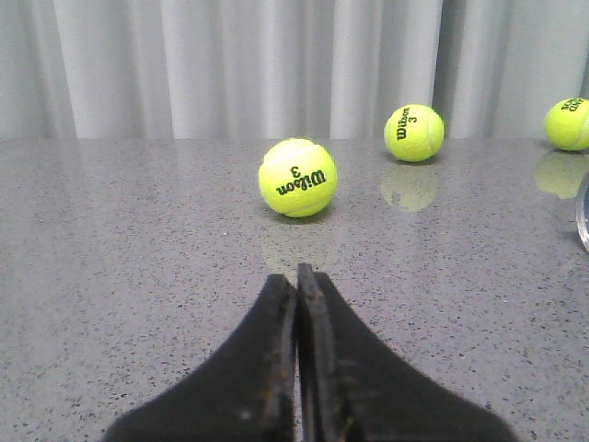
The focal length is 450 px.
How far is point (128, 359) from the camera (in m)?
0.234
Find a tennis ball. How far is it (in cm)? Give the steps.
Pixel: (297, 174)
Opposite edges: (259, 177), (337, 177)
Size in pixels = 337 - 259 = 78 px
Actual size ≈ 6.6 cm
Distance from the camera = focal length × actual size / size in pixels = 450 × 6.6 / 78 = 38.1 cm
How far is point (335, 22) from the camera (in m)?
0.614
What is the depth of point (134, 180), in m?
0.497
